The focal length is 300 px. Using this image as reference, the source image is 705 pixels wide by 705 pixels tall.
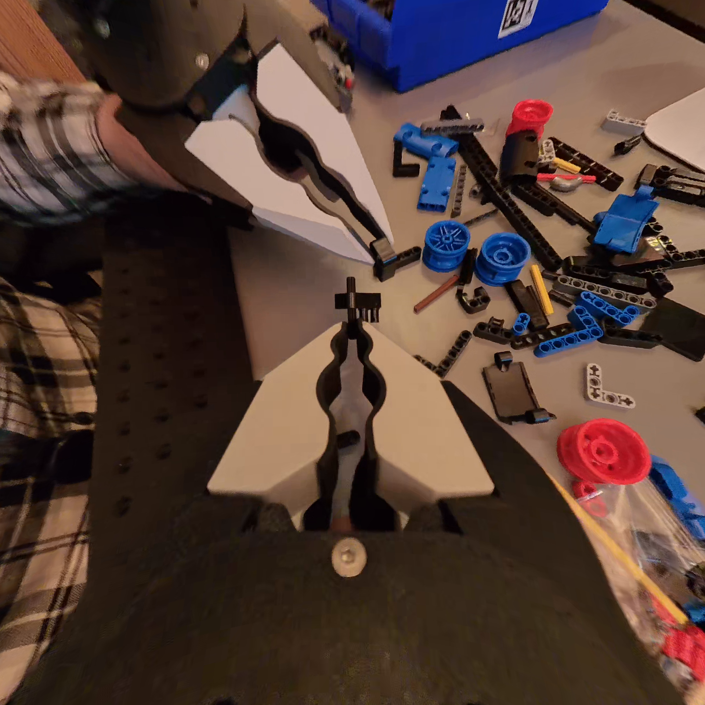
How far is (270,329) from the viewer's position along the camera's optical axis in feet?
0.704

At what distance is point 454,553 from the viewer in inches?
1.97

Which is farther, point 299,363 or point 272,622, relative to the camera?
point 299,363

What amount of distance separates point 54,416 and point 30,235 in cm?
37.5

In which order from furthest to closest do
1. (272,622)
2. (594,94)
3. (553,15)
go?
(553,15) → (594,94) → (272,622)

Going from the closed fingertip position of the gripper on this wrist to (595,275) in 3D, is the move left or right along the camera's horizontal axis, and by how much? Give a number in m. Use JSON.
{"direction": "right", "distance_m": 0.160}

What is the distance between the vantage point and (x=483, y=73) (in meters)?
0.315

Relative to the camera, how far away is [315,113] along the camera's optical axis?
0.461ft

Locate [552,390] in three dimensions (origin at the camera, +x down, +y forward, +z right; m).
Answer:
(0.023, 0.176, 0.119)

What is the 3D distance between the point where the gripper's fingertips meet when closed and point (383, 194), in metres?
0.165

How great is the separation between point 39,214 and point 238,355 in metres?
0.245

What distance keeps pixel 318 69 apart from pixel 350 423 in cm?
18.3

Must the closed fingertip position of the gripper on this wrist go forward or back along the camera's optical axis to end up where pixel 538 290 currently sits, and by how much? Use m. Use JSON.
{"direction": "forward", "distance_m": 0.048}

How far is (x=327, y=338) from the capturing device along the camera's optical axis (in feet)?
0.377

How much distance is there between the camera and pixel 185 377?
0.605ft

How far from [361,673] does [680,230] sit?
0.317m

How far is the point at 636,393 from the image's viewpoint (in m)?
0.170

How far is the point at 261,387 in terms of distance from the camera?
9.2 cm

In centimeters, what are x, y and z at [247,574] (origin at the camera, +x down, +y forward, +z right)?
(3.5, 4.7, -1.7)

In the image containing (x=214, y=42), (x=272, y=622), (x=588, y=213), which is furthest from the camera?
(x=588, y=213)

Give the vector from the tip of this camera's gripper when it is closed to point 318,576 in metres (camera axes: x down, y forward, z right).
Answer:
(0.050, -0.105, -0.006)

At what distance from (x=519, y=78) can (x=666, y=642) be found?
0.443 metres

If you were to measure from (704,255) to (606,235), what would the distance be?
0.060m

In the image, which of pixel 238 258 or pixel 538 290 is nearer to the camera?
pixel 538 290

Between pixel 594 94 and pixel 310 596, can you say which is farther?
pixel 594 94

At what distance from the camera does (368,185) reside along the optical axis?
0.147 meters

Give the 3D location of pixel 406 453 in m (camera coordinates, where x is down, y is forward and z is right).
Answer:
(0.024, 0.072, 0.013)
